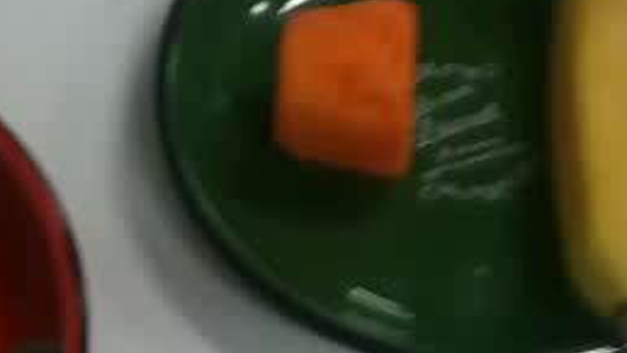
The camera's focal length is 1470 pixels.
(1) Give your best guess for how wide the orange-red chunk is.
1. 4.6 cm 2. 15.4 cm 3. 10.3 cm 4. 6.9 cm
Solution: 1
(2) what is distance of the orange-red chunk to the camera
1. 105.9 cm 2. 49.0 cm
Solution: 2
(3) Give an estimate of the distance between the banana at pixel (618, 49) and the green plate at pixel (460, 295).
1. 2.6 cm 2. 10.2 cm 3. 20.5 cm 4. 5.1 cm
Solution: 2
